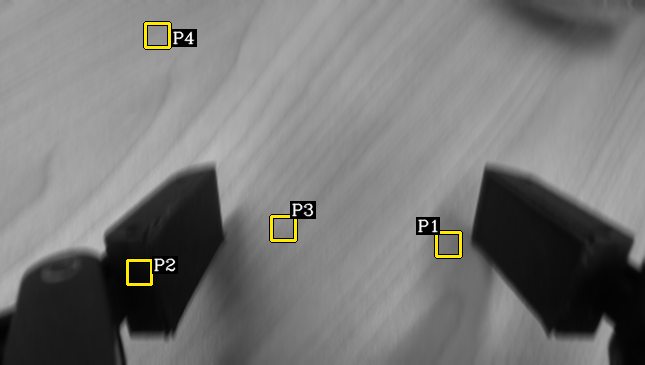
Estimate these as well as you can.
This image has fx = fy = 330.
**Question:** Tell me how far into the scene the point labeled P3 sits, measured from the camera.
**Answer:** 0.103m.

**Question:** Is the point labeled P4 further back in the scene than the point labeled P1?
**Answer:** Yep.

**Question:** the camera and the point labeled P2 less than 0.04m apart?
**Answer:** Nope.

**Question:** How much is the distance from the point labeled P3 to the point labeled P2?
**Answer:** 0.048m.

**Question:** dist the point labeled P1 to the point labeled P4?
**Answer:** 0.141m.

